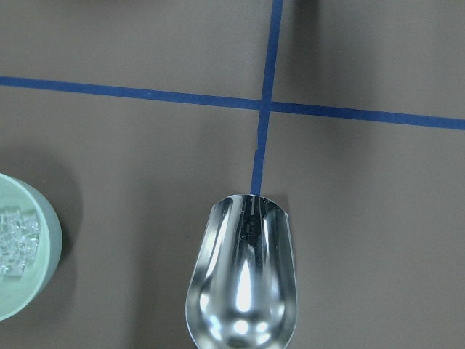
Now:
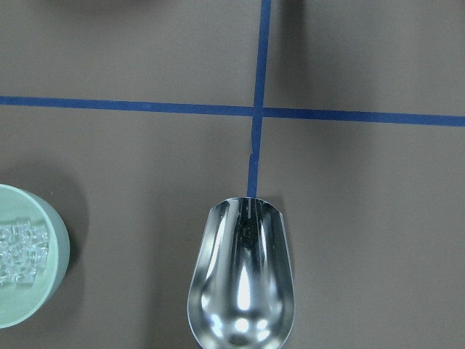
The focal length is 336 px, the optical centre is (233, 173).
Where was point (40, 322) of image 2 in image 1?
[28, 316]
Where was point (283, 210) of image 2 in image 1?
[288, 210]
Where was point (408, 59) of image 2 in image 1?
[424, 59]
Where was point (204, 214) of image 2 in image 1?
[206, 210]
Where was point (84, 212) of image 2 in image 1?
[78, 203]
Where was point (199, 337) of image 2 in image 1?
[197, 339]
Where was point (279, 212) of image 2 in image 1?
[284, 212]
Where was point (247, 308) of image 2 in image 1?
[247, 310]
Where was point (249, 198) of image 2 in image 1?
[253, 196]
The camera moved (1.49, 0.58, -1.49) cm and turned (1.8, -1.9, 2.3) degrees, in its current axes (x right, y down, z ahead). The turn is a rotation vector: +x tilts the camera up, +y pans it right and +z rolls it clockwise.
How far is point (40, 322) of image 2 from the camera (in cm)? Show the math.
Same point in image 1: (28, 316)
Lens distortion: small
With the camera's turn undone = (28, 316) rotated by (-1.8, 1.9, -2.3) degrees = (46, 334)
Shift in y = 334 - 322 = 12 px
Pixels from centre = 334 - 173 = 161 px
Depth = (focal length × move down - pixels from centre × move ahead) / shift = (336 × 0.58 - 161 × (-1.49)) / 12 = (194.88 - (-239.89)) / 12 = 434.77 / 12 = 36.2 cm
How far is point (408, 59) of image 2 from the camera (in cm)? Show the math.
Same point in image 1: (424, 59)
Lens distortion: small
With the camera's turn undone = (424, 59) rotated by (-1.8, 1.9, -2.3) degrees = (432, 61)
Shift in x = 432 - 408 = 24 px
Pixels from centre = 432 - 233 = 199 px
Depth = (focal length × move right - pixels from centre × move ahead) / shift = (336 × 1.49 - 199 × (-1.49)) / 24 = (500.64 - (-296.51)) / 24 = 797.15 / 24 = 33.2 cm
